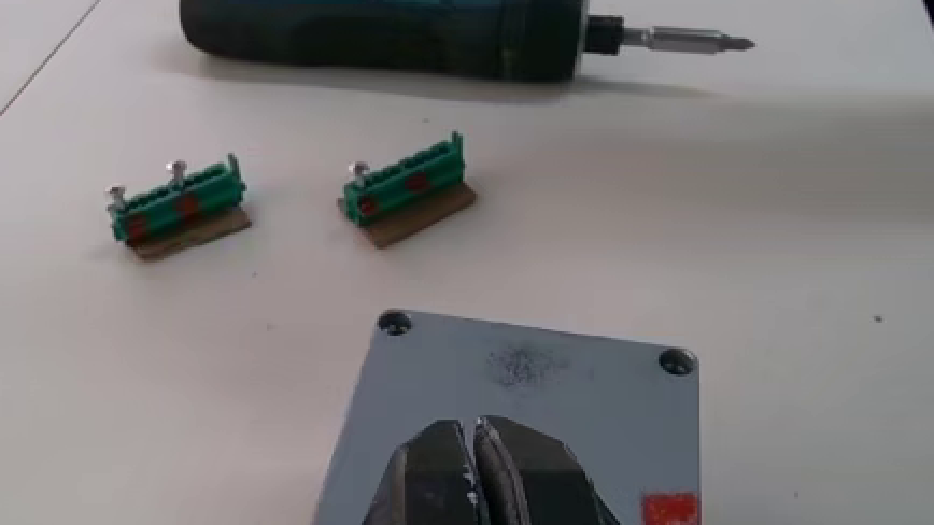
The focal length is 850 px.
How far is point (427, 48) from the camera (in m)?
0.340
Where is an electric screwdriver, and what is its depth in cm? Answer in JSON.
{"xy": [519, 29], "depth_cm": 32.7}
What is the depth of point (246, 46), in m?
0.354
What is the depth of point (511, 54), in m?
0.334
